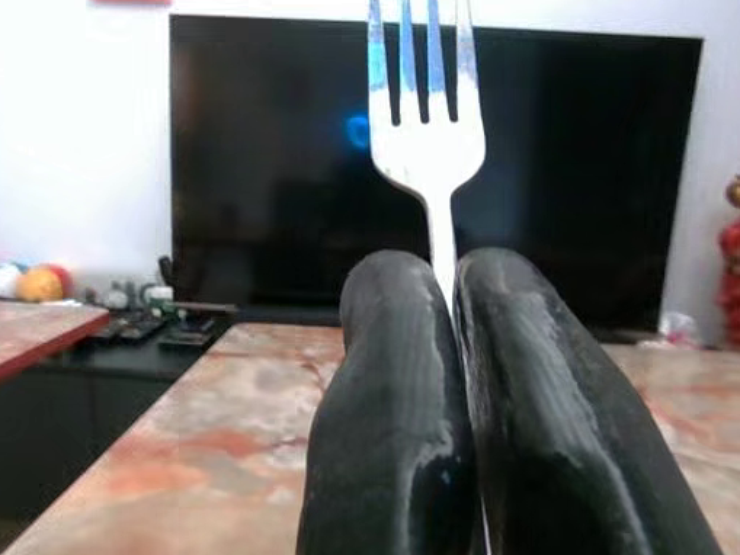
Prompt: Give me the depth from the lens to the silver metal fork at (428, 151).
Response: 11.9 cm

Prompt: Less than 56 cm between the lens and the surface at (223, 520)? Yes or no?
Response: yes

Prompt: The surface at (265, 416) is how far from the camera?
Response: 54.7 cm

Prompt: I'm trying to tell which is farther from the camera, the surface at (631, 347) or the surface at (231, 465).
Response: the surface at (631, 347)

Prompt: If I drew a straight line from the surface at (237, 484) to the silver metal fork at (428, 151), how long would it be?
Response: 37.3 cm

